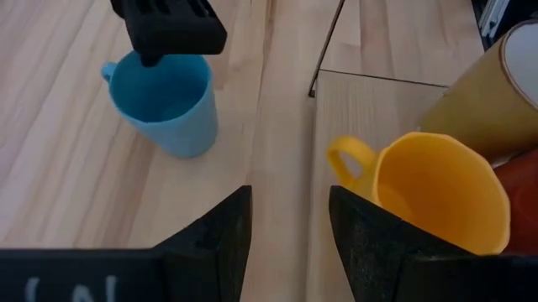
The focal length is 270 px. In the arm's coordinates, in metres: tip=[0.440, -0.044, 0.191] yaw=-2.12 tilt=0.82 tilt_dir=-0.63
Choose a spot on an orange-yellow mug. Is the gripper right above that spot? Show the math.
Orange-yellow mug: at (437, 193)
Going straight down, the gripper lands at: (265, 256)
Offset right in the image ≈ 0.131 m
Offset up in the image ≈ 0.038 m
Image right, in the arm's axes = (cos(yaw), sin(yaw)) = (cos(-2.12), sin(-2.12)) = (-0.522, -0.853)
Image up, in the arm's axes = (-sin(yaw), cos(yaw)) = (0.853, -0.522)
Move = offset right × image right + offset up × image up = 0.131 × (-0.522, -0.853) + 0.038 × (0.853, -0.522) = (-0.036, -0.132) m
Goal = tip + move = (0.440, -0.044) + (-0.036, -0.132) = (0.404, -0.176) m
Length of the move = √((-0.036)² + (-0.132)²) = 0.137 m
Lined up (within 0.02 m)? 0.137 ≥ 0.02, so no
